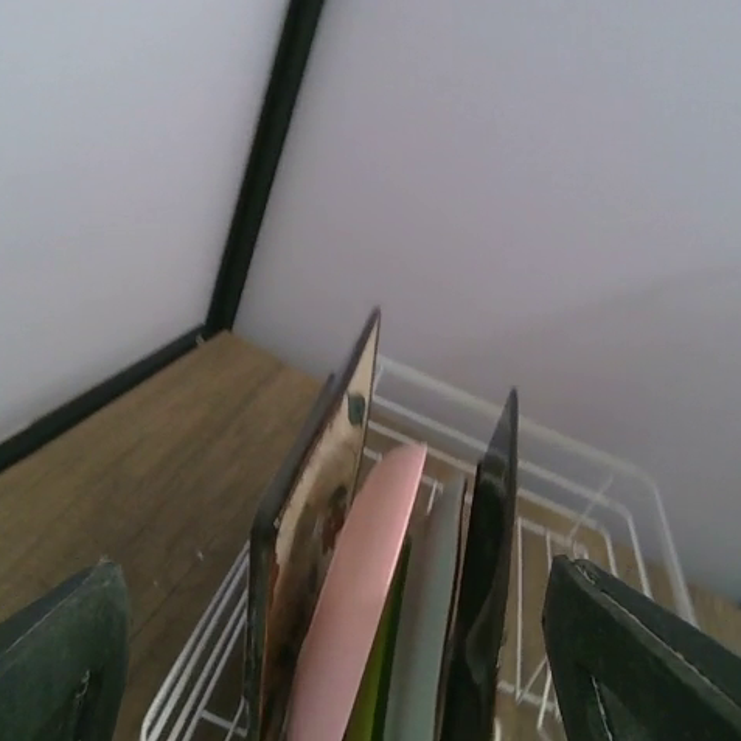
wrist camera vertical offset from the tool axis to the pink plate located at (336, 645)
Reply in plain English. Answer: 0.144 m down.
Quick check: fingertips to the pink plate located at (336, 645), along the approach axis, how far? Reply in plain English. Answer: Around 0.118 m to go.
